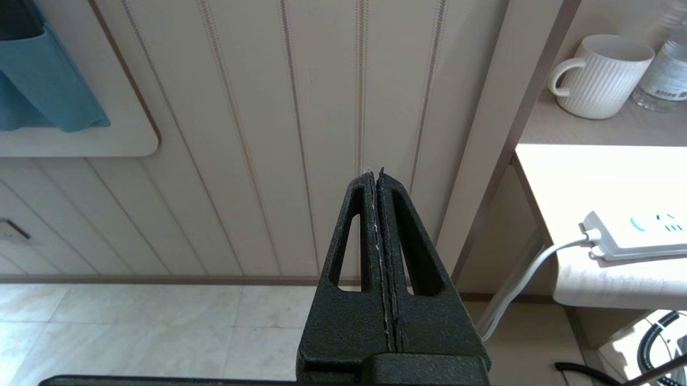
Which is nearest the camera out of the surface at (48,130) and the surface at (527,37)?
=> the surface at (527,37)
Report the depth value at the surface at (36,227). (in inches) Round it.
=> 41 in
The surface at (407,31) — depth (inches)? Round it.
=> 21 in
I need to know which is nearer the camera, the surface at (262,201) or the surface at (608,30).
=> the surface at (608,30)
Please report the distance between the lens and the surface at (285,210). (in inches) Round it.
=> 36 in
Report the point-to-point distance between the surface at (48,130) and the surface at (36,227). (in inches) Round it.
=> 20 in
